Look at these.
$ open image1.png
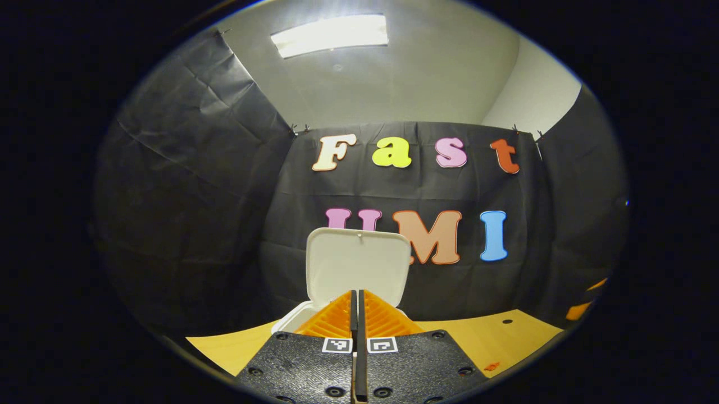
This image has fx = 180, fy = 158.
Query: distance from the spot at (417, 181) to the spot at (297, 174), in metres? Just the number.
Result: 0.743
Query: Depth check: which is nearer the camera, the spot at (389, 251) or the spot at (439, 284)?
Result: spot at (389, 251)
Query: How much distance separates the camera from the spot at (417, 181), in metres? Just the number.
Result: 0.894
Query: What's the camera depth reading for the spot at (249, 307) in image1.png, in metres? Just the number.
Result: 0.775
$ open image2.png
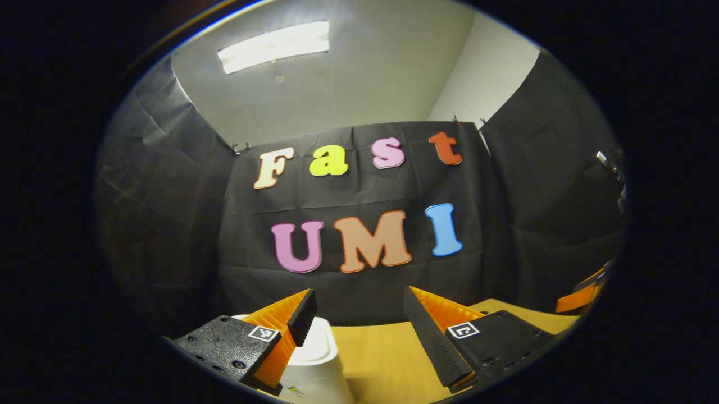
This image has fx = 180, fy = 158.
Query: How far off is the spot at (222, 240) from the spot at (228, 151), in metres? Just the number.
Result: 0.713
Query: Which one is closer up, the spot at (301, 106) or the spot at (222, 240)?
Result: spot at (222, 240)
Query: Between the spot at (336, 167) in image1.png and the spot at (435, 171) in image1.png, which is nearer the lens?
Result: spot at (435, 171) in image1.png
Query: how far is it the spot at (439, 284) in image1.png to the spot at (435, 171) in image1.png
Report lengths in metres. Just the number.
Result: 0.658
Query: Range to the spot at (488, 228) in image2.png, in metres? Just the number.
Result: 0.718
